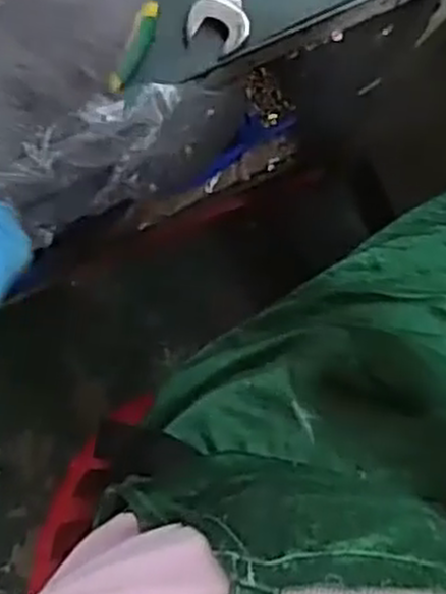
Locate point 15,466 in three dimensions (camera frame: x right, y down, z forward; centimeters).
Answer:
(-29.6, 23.8, 121.4)

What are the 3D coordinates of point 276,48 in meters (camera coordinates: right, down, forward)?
(0.031, -0.143, 0.442)

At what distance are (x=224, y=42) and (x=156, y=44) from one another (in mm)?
38

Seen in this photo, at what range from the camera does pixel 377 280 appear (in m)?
0.556

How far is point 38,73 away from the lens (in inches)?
10.06

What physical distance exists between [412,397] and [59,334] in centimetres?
80.4

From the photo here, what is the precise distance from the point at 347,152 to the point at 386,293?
57.4 centimetres

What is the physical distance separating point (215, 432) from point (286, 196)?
2.220 feet

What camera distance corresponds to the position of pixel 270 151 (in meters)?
0.827

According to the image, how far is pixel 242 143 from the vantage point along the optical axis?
79.5cm

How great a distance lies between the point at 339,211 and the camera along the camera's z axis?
109.4 centimetres

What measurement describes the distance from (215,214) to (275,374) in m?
0.653

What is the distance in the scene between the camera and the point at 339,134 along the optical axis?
41.41 inches

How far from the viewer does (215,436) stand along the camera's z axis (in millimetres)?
453

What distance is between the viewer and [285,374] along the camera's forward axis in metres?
0.466

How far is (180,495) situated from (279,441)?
7.9 cm

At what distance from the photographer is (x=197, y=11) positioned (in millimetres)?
426

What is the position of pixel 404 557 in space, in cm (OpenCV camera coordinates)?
(5.7, 8.0, 25.9)
